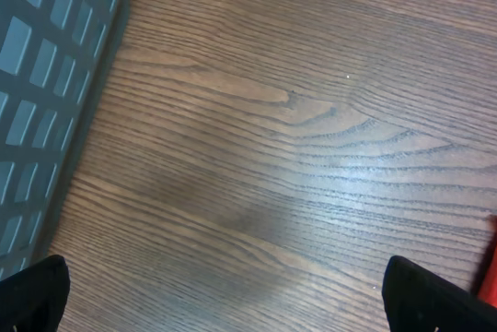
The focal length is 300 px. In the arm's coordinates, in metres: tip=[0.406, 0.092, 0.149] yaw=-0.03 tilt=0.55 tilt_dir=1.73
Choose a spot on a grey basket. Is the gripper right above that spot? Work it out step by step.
Grey basket: at (20, 53)
Spot straight below the gripper: (240, 222)
Offset right in the picture ≈ -0.104 m
Offset up in the picture ≈ 0.092 m
Picture right, in the arm's axes = (cos(yaw), sin(yaw)) = (cos(-0.03), sin(-0.03)) = (1.000, -0.030)
Picture up, in the arm's axes = (-sin(yaw), cos(yaw)) = (0.030, 1.000)
Move = offset right · picture right + offset up · picture up = -0.104 · (1.000, -0.030) + 0.092 · (0.030, 1.000) = (-0.101, 0.095) m
Goal = tip + move = (0.406, 0.092) + (-0.101, 0.095) = (0.305, 0.187) m
Distance to move = √((-0.101)² + 0.095²) = 0.139 m
Lined up (within 0.02 m)? 0.139 ≥ 0.02, so no
